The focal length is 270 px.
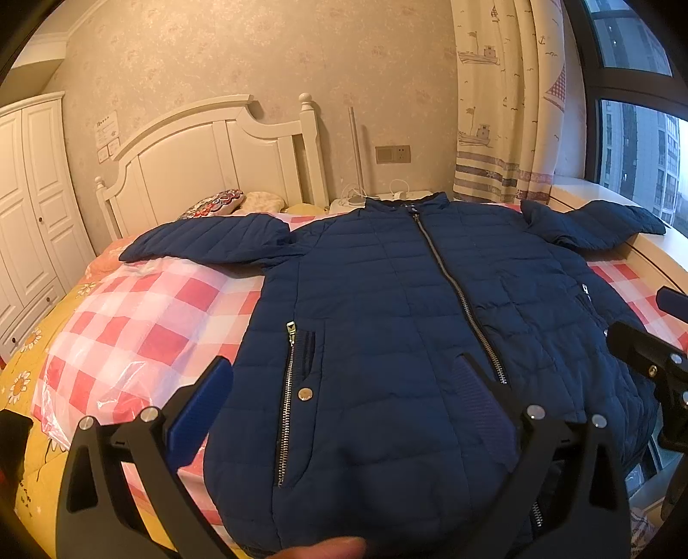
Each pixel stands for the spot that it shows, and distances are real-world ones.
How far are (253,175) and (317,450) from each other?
1.259m

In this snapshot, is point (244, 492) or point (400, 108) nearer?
point (244, 492)

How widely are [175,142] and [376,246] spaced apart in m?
1.297

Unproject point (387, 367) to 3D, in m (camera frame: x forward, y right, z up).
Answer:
(0.175, 0.030, -0.058)

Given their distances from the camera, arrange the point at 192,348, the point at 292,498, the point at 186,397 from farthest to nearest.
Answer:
the point at 192,348
the point at 292,498
the point at 186,397

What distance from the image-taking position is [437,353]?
0.597 feet

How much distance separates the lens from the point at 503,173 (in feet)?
2.426

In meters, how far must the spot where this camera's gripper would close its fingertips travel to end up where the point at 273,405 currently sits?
0.069

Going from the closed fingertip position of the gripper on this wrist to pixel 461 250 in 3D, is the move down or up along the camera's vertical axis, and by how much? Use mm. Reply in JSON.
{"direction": "up", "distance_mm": 79}

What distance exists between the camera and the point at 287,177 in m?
1.158

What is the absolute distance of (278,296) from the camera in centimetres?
26.0

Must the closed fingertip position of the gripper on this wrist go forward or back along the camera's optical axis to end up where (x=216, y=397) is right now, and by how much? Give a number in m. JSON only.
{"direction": "back", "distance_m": 0.044}

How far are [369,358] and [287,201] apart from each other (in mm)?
1165

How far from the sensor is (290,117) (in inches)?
40.69

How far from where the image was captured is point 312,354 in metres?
0.192

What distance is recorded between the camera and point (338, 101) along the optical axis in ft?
3.275

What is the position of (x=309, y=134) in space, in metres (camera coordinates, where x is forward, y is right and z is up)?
(1.035, -0.149, 0.654)

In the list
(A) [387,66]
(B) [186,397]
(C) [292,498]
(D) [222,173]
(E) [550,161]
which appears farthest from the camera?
(D) [222,173]

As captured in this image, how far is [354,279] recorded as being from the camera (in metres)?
0.280

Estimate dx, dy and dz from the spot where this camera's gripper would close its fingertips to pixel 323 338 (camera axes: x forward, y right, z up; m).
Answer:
(0.076, -0.016, -0.008)

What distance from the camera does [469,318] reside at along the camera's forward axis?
21.1 cm

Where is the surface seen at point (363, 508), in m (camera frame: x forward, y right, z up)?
(0.098, 0.010, -0.113)

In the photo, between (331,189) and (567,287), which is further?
(331,189)

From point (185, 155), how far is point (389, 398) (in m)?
1.422

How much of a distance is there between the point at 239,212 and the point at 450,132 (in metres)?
1.032

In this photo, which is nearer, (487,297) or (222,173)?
(487,297)

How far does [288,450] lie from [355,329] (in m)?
0.110
